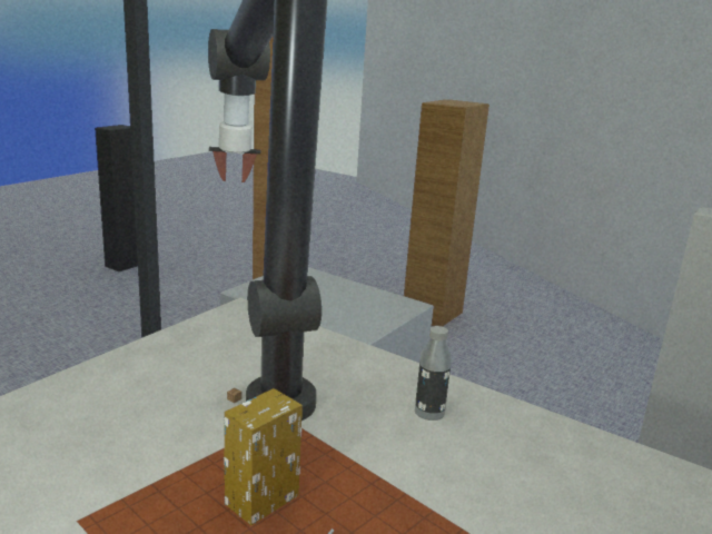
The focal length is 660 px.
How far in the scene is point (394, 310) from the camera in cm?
259.0

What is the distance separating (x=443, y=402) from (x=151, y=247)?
5.526ft

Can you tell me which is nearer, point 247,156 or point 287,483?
point 287,483

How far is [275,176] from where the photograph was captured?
98.2 cm

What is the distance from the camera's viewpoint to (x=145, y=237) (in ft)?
8.177

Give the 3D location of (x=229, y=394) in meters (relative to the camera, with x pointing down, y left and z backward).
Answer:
(0.227, 0.225, -1.170)

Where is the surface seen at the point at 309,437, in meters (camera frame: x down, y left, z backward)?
(0.281, 0.076, -1.090)

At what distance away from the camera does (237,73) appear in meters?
1.258

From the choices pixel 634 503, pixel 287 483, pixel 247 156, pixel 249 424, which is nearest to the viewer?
pixel 249 424

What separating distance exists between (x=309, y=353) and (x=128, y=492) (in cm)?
51.6

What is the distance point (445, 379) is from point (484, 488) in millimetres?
202

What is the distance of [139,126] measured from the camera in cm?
234.9

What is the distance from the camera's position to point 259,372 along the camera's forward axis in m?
1.282

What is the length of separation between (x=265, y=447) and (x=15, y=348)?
7.011 feet

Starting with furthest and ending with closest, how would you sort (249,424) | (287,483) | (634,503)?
(634,503), (287,483), (249,424)

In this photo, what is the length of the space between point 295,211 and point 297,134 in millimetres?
119

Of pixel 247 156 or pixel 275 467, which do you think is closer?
pixel 275 467

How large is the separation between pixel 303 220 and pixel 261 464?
36.4 centimetres

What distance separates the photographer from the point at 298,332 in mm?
1097

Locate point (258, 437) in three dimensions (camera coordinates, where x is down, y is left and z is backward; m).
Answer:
(0.221, 0.126, -0.851)

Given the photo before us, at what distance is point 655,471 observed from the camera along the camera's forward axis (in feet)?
3.542

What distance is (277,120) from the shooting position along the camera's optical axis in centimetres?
94.8
